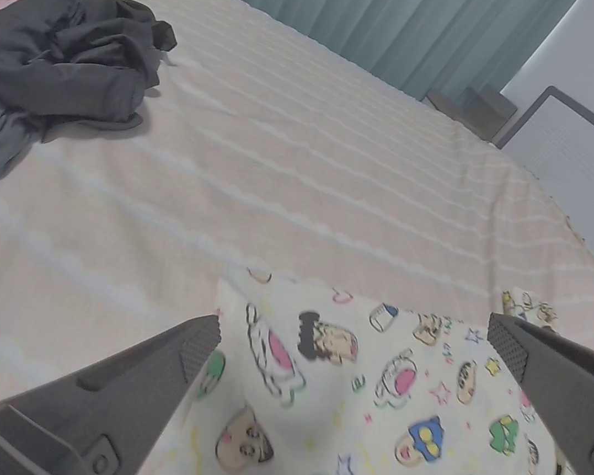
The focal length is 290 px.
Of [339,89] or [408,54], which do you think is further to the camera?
[408,54]

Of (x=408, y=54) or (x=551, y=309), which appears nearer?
(x=551, y=309)

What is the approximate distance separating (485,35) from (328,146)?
1381 mm

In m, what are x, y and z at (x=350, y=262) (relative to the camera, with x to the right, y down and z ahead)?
(0.060, 0.030, 0.326)

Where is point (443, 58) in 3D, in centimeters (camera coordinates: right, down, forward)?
(75.4, -93.0, 117.5)

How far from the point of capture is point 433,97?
130.8cm

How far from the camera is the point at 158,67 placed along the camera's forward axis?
376 mm

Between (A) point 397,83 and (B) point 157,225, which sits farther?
(A) point 397,83

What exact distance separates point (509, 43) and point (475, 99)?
0.380 meters

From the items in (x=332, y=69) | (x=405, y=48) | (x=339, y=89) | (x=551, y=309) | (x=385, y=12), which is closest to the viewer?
(x=551, y=309)

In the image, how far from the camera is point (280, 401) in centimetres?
18.6

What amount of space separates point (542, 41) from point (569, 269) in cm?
144.1

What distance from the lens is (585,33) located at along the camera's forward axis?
0.692 m

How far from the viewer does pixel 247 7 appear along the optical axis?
0.825m

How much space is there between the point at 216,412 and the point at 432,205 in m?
0.479

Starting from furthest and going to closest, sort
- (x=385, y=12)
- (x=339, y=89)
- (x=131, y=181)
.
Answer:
(x=385, y=12) > (x=339, y=89) > (x=131, y=181)

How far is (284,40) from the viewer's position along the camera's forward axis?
2.483 feet

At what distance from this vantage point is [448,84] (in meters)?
1.287

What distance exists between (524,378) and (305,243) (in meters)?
0.260

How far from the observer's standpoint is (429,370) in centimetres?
27.1

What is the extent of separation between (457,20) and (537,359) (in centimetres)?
161.4

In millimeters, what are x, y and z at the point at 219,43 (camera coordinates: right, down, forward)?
(-190, -418, 545)

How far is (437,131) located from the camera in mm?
846
